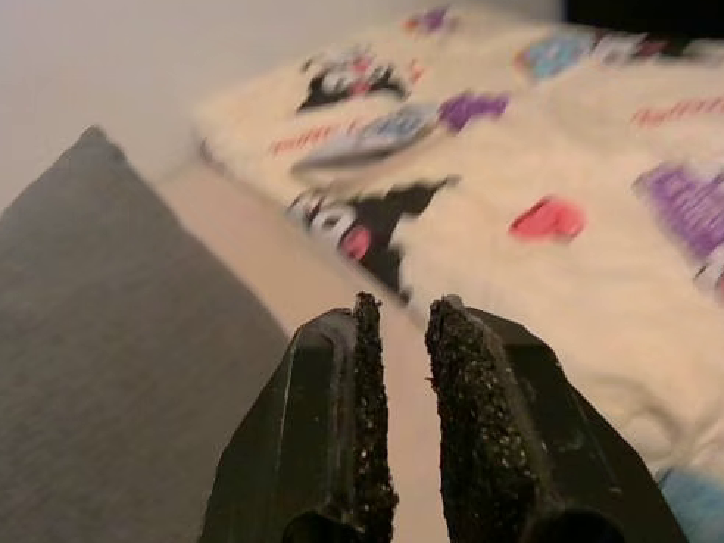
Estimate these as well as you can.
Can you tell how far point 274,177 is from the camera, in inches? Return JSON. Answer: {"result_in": 35.3}
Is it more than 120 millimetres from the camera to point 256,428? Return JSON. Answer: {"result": false}
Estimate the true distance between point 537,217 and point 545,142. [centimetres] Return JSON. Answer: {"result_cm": 16.3}
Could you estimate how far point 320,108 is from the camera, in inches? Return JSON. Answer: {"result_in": 39.8}
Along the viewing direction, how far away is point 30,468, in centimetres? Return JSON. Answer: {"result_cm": 18.7}
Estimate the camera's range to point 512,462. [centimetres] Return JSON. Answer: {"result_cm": 6.5}
